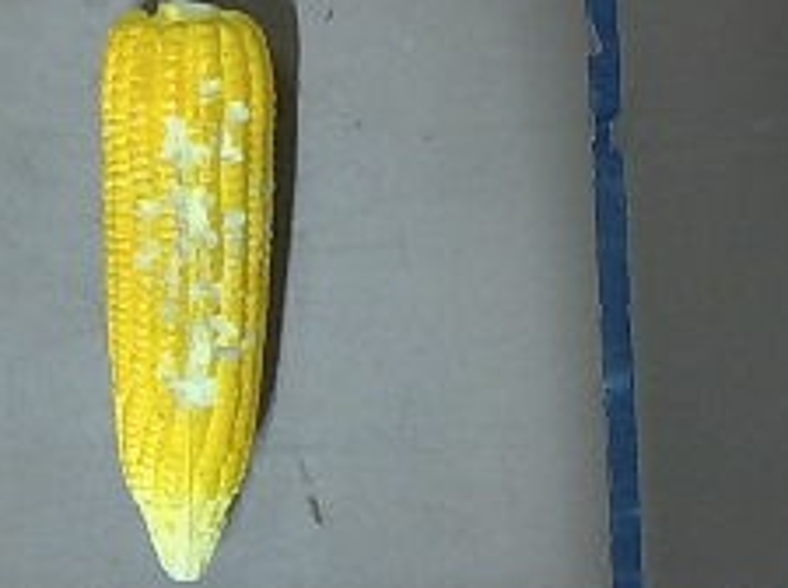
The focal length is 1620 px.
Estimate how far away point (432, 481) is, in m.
0.54
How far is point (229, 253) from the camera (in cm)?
47.8
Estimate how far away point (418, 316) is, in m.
0.53
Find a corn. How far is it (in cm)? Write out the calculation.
Position in the image: (183, 68)
Endpoints: (187, 1), (187, 579)
Size in pixels = 579 - 1 = 578 px
Physical size ≈ 18.3 cm
Depth = focal length · physical size / size in pixels = 1620 · 18.3 / 578 = 51.3 cm
